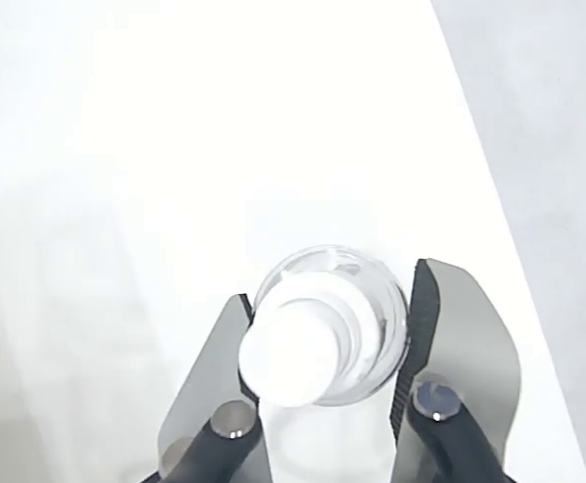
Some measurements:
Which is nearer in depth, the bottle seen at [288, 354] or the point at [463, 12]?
The bottle seen at [288, 354].
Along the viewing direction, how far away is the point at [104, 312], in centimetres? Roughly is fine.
28 cm.
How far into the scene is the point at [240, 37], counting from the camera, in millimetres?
272 mm.
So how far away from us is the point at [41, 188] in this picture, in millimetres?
295 mm.
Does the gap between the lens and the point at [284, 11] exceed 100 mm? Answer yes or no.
Yes.
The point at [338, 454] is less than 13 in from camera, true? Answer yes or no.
Yes.
